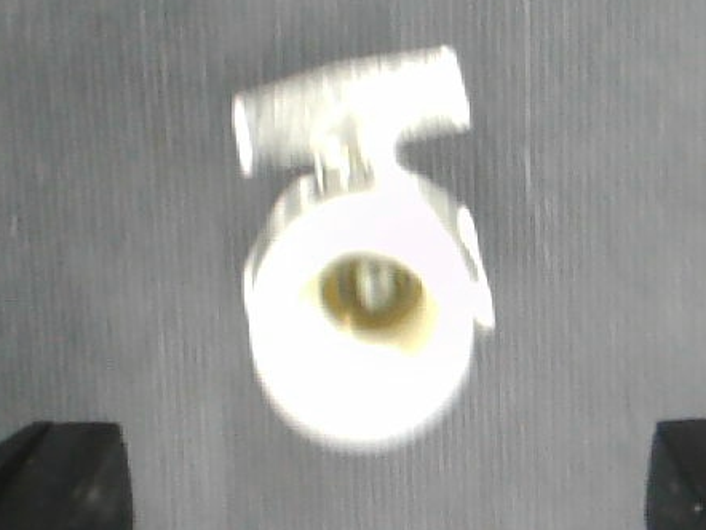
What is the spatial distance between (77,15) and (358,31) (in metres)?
0.070

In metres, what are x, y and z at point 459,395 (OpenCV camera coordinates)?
(0.028, 0.034, 0.209)

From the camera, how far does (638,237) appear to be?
0.636ft

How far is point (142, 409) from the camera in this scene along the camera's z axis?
0.213 metres

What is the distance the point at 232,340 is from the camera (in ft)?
0.681

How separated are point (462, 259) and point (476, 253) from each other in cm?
7.7

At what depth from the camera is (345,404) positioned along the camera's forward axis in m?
0.131

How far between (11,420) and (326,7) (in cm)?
13.7

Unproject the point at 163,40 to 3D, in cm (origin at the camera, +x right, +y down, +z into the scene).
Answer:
(-4.7, -5.6, 19.7)

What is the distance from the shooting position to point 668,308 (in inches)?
7.71

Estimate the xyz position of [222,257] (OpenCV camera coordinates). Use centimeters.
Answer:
(-3.3, -0.2, 20.4)

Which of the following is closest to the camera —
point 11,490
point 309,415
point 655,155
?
point 11,490

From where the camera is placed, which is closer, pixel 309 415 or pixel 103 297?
pixel 309 415

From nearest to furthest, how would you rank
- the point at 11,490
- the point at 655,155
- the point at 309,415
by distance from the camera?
the point at 11,490
the point at 309,415
the point at 655,155

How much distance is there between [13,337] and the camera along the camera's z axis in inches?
8.40

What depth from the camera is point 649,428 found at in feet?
0.661

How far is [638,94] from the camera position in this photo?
0.622ft

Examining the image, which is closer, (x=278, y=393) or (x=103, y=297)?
(x=278, y=393)

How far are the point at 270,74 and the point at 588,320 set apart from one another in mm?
101

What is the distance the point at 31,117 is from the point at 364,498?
13.1 cm

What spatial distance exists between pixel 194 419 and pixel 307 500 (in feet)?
0.123

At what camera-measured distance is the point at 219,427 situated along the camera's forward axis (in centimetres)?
21.2

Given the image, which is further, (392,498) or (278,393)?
(392,498)
